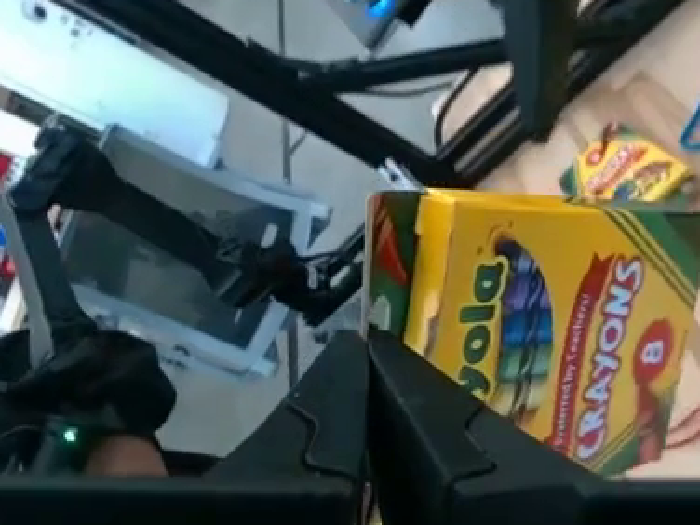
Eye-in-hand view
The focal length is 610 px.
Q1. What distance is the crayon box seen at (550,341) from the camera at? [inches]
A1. 5.2

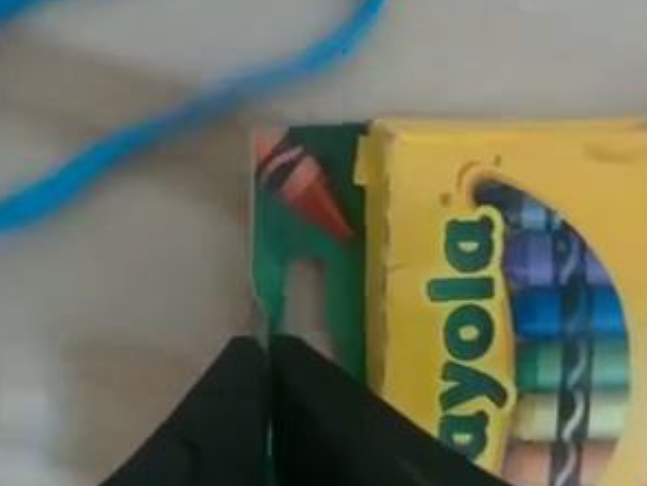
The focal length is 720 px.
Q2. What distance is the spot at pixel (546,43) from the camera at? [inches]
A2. 4.7

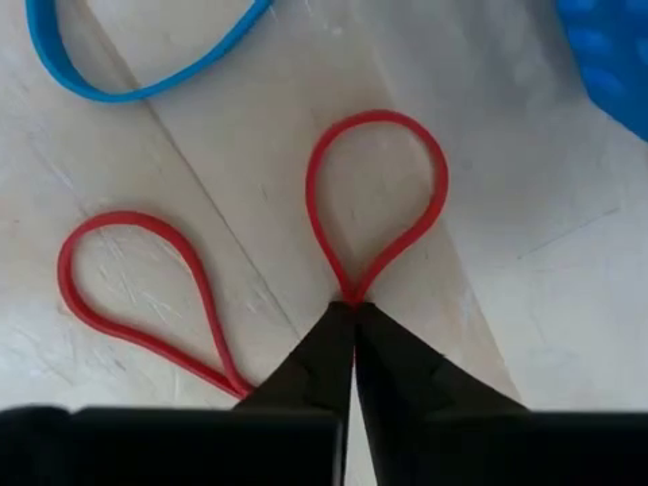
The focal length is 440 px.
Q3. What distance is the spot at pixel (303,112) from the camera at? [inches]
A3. 3.1

